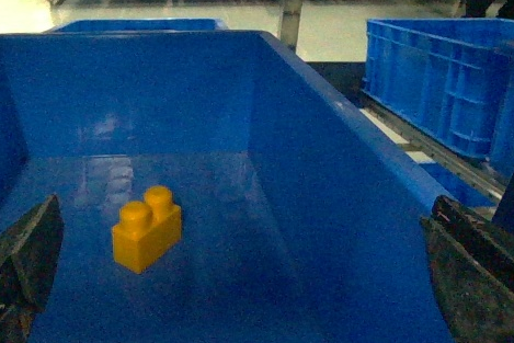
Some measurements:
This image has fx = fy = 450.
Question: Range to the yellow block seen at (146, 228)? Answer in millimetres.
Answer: Maybe 388 millimetres.

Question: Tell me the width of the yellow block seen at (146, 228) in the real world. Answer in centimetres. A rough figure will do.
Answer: I'd put it at 7 centimetres.

